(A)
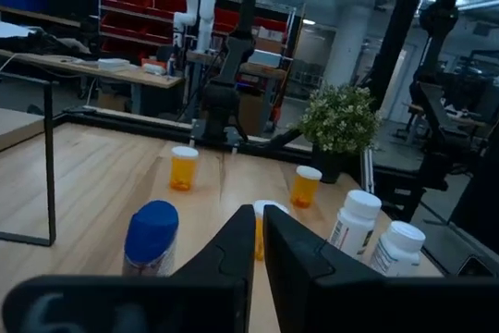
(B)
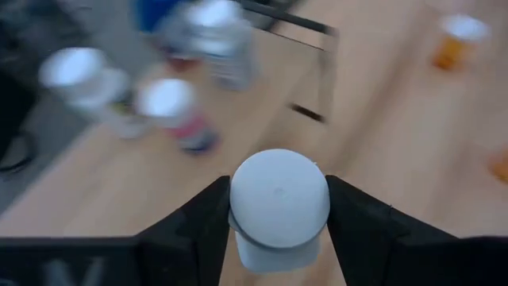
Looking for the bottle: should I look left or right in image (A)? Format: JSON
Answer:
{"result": "right"}
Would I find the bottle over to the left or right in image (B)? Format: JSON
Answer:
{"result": "left"}
